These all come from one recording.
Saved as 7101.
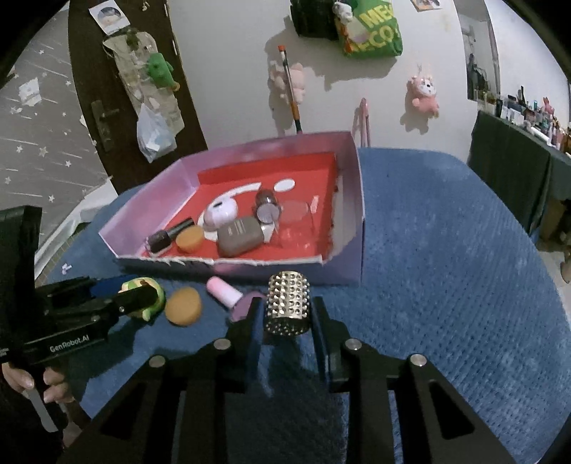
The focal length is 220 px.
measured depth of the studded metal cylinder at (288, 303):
4.4 inches
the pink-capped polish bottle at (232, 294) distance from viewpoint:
6.7 inches
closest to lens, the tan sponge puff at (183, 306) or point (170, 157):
The tan sponge puff at (183, 306)
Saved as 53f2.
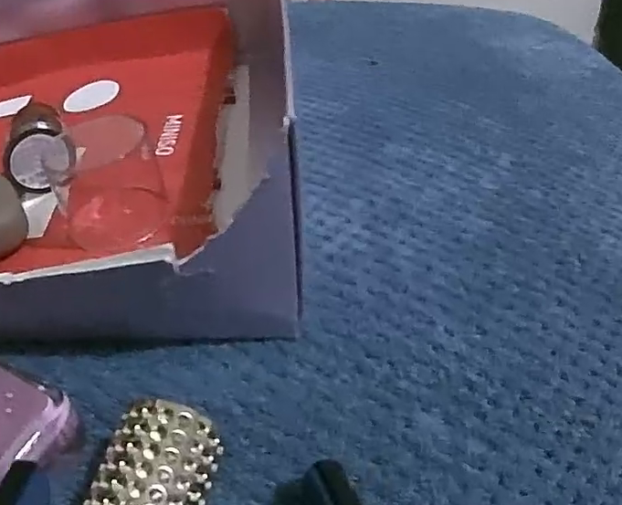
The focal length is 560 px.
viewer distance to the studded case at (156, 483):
4.0 inches
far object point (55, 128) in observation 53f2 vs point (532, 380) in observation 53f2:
Point (55, 128) in observation 53f2
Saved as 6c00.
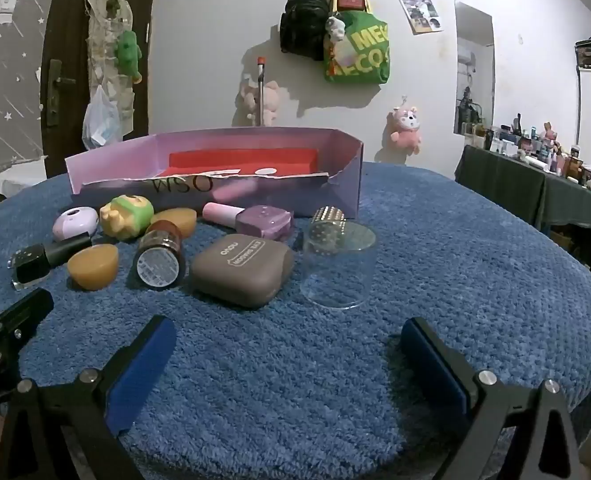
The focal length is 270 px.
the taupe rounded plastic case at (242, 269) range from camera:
5.0 inches
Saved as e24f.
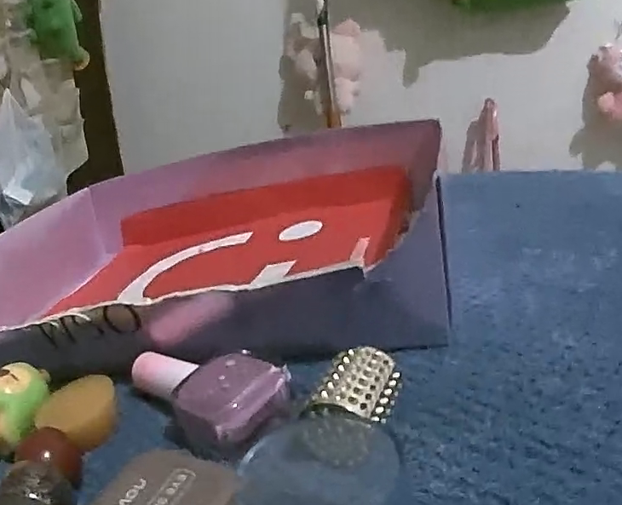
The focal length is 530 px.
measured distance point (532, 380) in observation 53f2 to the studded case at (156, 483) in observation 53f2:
4.2 inches
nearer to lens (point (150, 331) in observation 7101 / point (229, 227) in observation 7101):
Point (150, 331) in observation 7101
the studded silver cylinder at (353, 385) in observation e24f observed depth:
5.8 inches
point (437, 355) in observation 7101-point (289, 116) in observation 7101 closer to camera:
Point (437, 355) in observation 7101
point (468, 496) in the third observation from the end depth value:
4.8 inches
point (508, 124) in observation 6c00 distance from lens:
47.7 inches
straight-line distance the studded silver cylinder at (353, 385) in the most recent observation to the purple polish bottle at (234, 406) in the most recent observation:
1.6 inches
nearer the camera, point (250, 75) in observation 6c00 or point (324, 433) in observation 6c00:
Point (324, 433) in observation 6c00
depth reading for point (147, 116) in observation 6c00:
50.2 inches
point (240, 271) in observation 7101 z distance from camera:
7.0 inches
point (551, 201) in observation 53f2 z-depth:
8.5 inches
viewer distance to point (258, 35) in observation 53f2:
11.7 inches
